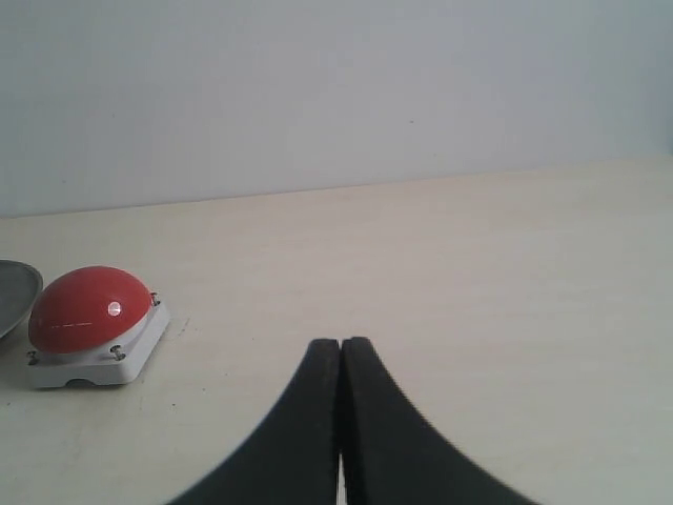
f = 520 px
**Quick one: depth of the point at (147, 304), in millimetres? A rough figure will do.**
The estimated depth of the point at (147, 304) from the camera is 420 mm.

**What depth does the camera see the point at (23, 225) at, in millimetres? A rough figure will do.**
The camera is separated from the point at (23, 225) by 675 mm.

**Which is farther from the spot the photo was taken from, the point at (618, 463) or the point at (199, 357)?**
In terms of distance to the camera, between the point at (618, 463) and the point at (199, 357) the larger belongs to the point at (199, 357).

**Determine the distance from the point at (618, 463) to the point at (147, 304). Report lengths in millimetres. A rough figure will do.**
The vector from the point at (618, 463) to the point at (147, 304) has a length of 345 mm.

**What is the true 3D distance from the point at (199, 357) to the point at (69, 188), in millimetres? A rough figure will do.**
Taking depth into account, the point at (199, 357) and the point at (69, 188) are 387 mm apart.

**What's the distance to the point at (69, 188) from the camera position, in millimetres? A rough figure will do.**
The camera is separated from the point at (69, 188) by 683 mm.

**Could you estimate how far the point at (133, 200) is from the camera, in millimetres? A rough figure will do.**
The depth of the point at (133, 200) is 694 mm.

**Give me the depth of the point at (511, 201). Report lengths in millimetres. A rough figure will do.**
In this image, the depth of the point at (511, 201) is roughly 605 mm.

